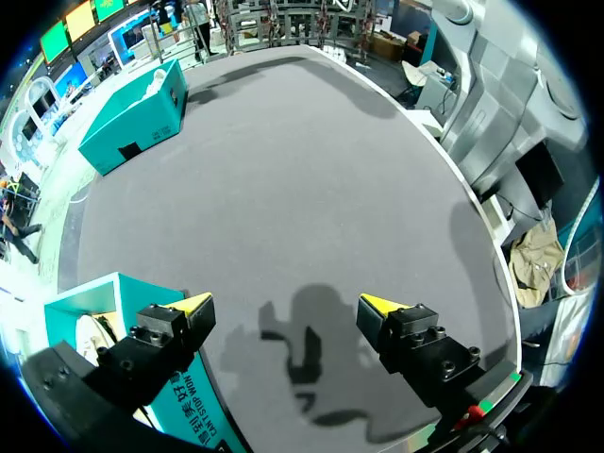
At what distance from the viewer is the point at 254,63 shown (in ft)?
1.977

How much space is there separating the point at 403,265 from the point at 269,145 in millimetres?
332

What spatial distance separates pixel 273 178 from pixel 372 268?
223mm

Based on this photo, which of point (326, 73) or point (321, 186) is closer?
point (321, 186)

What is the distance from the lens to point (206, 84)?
537 mm

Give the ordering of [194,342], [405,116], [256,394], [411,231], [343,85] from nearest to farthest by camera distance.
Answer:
[194,342], [256,394], [411,231], [405,116], [343,85]

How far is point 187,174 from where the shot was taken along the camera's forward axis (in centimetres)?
35.6

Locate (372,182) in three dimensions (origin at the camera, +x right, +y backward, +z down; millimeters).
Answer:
(140, -342, -79)

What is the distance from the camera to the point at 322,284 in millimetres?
271

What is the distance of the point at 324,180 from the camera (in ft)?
1.123

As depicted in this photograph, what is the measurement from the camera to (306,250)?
0.292 meters

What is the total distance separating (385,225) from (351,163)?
0.135m

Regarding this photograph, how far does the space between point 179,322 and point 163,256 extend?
0.930 ft

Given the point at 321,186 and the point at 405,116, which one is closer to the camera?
the point at 321,186

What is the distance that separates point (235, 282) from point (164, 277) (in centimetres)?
13.0

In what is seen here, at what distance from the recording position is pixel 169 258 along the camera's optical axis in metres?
0.286

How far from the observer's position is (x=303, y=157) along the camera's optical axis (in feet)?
1.199

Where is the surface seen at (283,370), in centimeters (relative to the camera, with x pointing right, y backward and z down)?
(-1.7, -22.1, 19.7)

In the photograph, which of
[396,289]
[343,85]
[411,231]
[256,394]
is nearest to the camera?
[256,394]

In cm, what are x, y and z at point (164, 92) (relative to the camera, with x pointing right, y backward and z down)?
(-31.9, -32.4, -32.6)

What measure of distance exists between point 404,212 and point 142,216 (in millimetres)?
502

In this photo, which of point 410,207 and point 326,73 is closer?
point 410,207

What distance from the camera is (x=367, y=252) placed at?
0.949 feet
